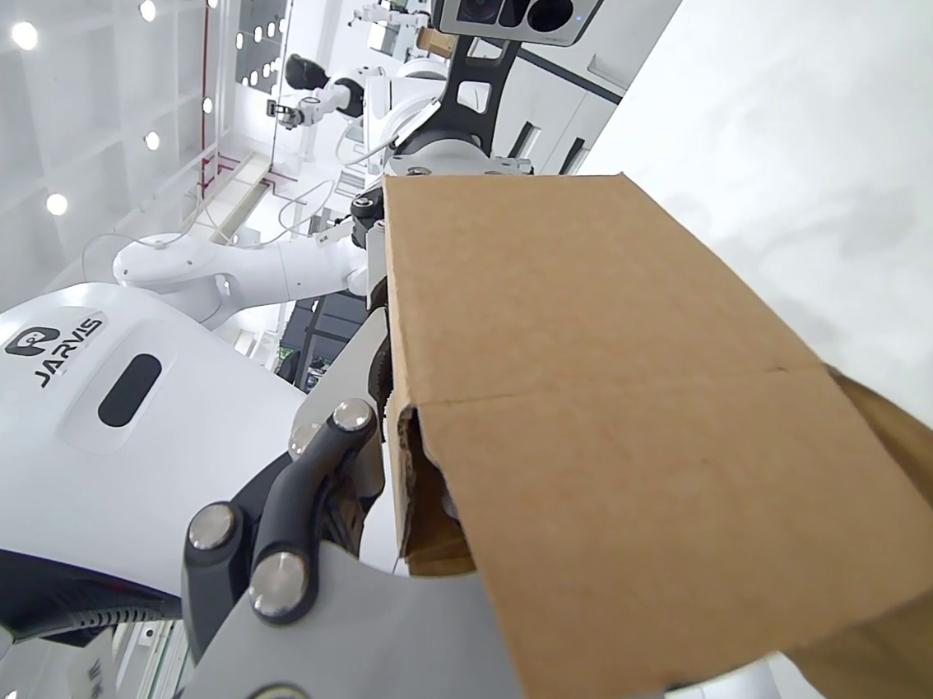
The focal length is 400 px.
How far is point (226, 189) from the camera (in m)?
5.86
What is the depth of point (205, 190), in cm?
594.2
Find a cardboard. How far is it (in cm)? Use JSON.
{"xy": [674, 499], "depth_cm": 5.5}
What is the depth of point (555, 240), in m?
0.10
